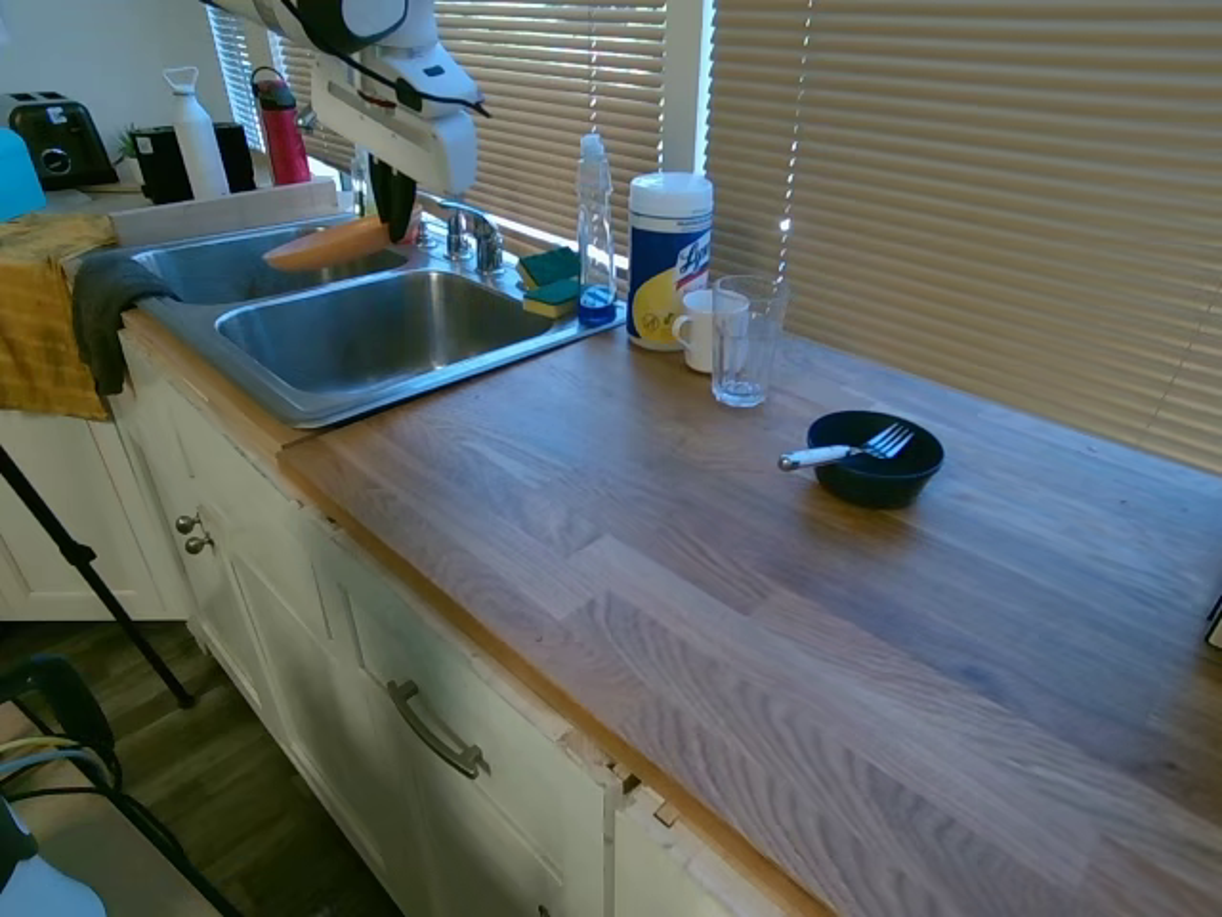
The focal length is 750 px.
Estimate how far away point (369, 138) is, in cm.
76.1
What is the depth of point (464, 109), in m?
0.705
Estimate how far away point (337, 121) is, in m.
0.777
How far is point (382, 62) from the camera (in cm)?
67.1
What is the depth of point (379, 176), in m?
0.794
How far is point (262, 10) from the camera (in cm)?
58.8
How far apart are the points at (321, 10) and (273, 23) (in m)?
0.063
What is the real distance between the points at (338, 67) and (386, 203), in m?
0.133
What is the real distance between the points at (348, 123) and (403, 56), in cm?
12.6
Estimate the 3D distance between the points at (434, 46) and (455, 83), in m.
0.039
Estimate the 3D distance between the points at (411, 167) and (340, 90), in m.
0.108
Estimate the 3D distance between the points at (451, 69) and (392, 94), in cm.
6.1
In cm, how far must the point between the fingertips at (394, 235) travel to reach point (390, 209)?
4.1
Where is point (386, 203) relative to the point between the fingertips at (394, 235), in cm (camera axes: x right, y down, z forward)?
0.2, -2.4, -3.6
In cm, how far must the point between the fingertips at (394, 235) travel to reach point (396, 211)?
4.5
